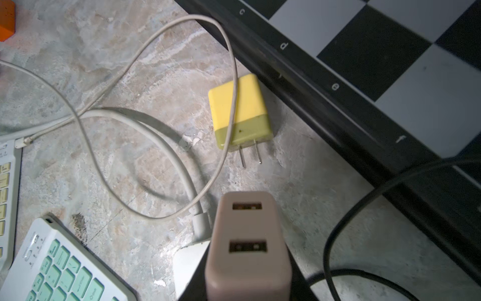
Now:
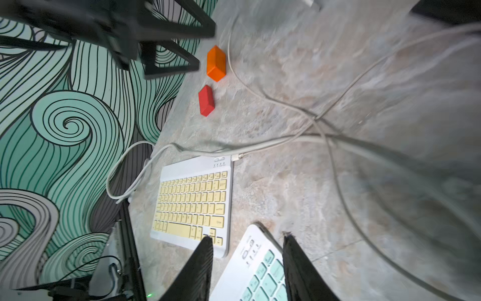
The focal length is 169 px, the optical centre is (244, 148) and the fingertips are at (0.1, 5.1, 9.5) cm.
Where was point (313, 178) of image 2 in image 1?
[101, 153]
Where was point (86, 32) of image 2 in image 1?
out of view
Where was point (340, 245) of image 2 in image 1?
[117, 210]
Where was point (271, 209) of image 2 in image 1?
[63, 194]
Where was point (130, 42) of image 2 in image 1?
out of view
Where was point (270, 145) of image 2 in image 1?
[58, 123]
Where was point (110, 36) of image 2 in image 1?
out of view
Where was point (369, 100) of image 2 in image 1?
[145, 74]
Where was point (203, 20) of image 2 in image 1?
out of view
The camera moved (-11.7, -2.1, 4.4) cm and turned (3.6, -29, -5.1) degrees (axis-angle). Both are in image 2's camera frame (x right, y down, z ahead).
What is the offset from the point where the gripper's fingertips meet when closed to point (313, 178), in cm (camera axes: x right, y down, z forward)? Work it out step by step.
Match in image 1: (101, 153)
Lens distortion: small
Without the rotation = (101, 153) rotated by (-3.6, 29, 5.1) degrees = (210, 155)
Disparity in x = 210 − 313 = -103 px
Pixels from centre = 210 − 244 = -34 px
Depth = (focal length × move right − pixels from centre × move ahead) / disparity = (169 × (-11.7) − (-34) × 4.4) / (-103) = (-1977.3 − (-149.6)) / (-103) = -1827.7 / (-103) = 17.7 cm
Right of the camera ≈ 7.2 cm
Down from the camera ≈ 2.9 cm
From the fingertips = (right, down, depth) − fingertips = (7.2, 2.9, 17.7) − (0.1, 5.1, 9.5) = (7.1, -2.2, 8.2) cm
Between the fingers? no
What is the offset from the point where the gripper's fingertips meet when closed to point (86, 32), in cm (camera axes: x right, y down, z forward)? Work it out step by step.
Match in image 1: out of view, so can't triangulate
Depth by eye ≈ 16.2 cm
Right of the camera ≈ -15.3 cm
Down from the camera ≈ -10.4 cm
From the fingertips = (right, down, depth) − fingertips = (-15.3, -10.4, 16.2) − (0.1, 5.1, 9.5) = (-15.4, -15.5, 6.7) cm
Between the fingers? no
